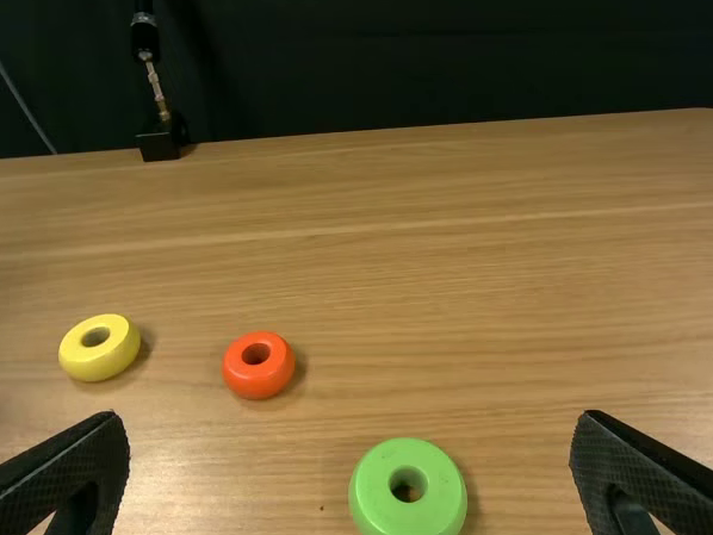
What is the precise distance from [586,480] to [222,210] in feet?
1.379

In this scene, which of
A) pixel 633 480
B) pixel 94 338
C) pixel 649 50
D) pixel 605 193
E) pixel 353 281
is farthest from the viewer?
pixel 649 50

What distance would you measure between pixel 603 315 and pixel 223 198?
0.362 m

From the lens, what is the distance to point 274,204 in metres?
0.462

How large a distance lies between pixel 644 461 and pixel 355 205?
15.43 inches

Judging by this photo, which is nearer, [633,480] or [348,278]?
[633,480]

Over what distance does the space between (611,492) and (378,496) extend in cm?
14.3

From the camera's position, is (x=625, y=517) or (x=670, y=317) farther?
(x=670, y=317)

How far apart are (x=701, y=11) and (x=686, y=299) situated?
48.1cm

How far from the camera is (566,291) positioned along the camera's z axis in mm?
336

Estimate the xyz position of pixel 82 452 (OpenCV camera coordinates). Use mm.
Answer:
(-48, 33, 79)

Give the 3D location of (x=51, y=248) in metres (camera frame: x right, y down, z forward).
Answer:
(-0.284, -0.018, 0.421)

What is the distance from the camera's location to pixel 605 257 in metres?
0.364

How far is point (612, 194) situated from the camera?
439 millimetres

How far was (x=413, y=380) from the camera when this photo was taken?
0.918 ft

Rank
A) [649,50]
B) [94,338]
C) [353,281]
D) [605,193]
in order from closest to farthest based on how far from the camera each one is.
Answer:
1. [94,338]
2. [353,281]
3. [605,193]
4. [649,50]

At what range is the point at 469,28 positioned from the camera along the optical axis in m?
0.609

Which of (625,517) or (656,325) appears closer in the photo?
(625,517)

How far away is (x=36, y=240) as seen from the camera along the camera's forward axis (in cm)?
43.5

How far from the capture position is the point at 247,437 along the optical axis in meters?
0.255

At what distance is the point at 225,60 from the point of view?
0.644 metres

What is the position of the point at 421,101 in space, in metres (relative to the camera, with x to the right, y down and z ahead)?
(0.093, -0.238, 0.666)

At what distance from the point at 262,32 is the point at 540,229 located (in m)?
0.462
